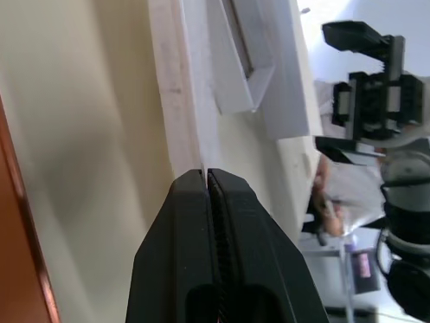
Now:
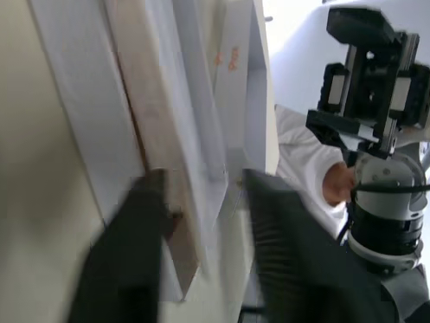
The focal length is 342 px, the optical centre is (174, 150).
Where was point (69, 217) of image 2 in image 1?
[148, 155]
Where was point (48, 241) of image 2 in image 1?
[136, 168]
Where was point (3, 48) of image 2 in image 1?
[103, 39]
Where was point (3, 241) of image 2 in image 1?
[112, 160]
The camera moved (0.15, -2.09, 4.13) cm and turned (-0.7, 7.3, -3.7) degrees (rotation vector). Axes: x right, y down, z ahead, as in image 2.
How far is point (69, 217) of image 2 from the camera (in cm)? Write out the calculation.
In image 1: (148, 155)
Lens distortion: small
Corrected for the turn = (148, 155) rotated by (0.7, -7.3, 3.7) degrees = (103, 148)
Disparity in y = 148 - 217 = -69 px
Pixels from centre = 148 - 150 = -2 px
Depth = (focal length * move down - pixels from centre * move ahead) / disparity = (342 * (-2.09) - (-2) * 4.13) / (-69) = (-714.78 - (-8.26)) / (-69) = -706.52 / (-69) = 10.2 cm
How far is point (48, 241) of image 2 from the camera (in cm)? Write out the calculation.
In image 1: (136, 168)
Lens distortion: small
Corrected for the turn = (136, 168) rotated by (0.7, -7.3, 3.7) degrees = (90, 160)
Disparity in y = 160 - 241 = -81 px
Pixels from centre = 160 - 150 = 10 px
Depth = (focal length * move down - pixels from centre * move ahead) / disparity = (342 * (-2.09) - 10 * 4.13) / (-81) = (-714.78 - 41.3) / (-81) = -756.08 / (-81) = 9.3 cm
